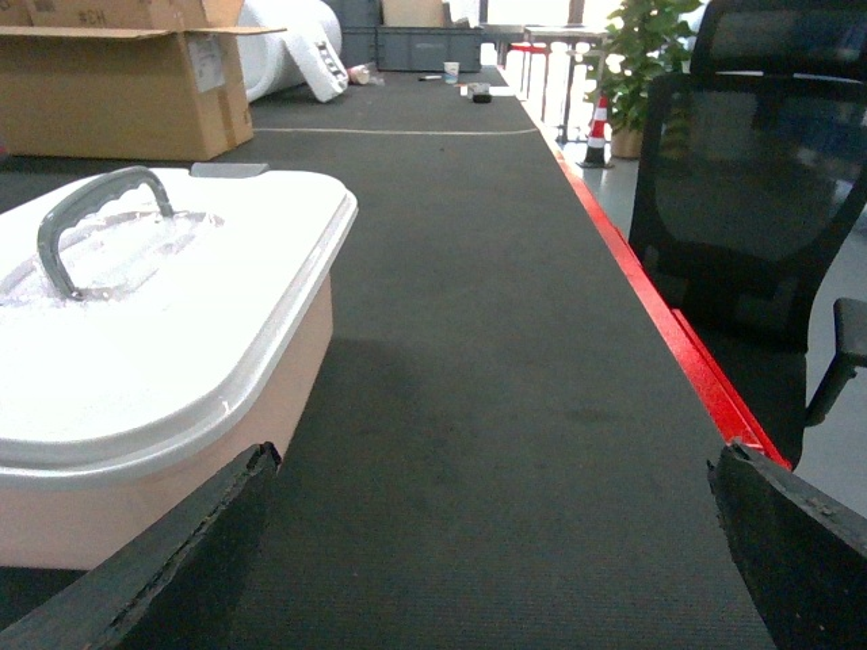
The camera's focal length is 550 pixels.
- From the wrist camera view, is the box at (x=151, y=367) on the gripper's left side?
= Yes.
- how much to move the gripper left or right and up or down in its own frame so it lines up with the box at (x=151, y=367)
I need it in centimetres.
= left: 14.2, then down: 6.4
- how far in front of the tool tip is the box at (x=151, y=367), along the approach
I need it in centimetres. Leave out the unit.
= 12.6
